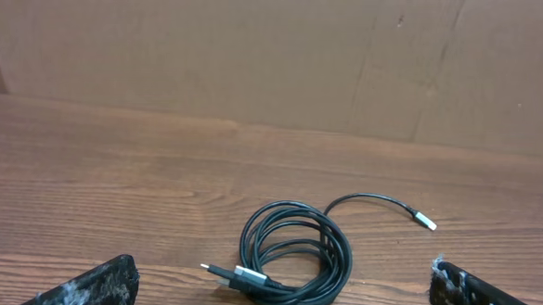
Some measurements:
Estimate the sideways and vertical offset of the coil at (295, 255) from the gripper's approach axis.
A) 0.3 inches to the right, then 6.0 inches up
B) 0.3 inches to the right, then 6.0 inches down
B) 0.3 inches to the right, then 6.0 inches down
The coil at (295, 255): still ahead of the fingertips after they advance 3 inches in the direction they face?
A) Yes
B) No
A) Yes
